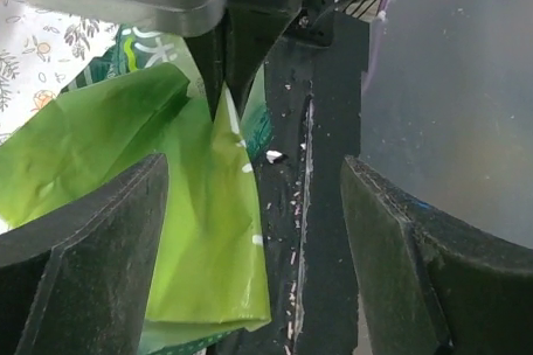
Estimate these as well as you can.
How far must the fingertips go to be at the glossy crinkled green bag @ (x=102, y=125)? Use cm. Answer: 7.5
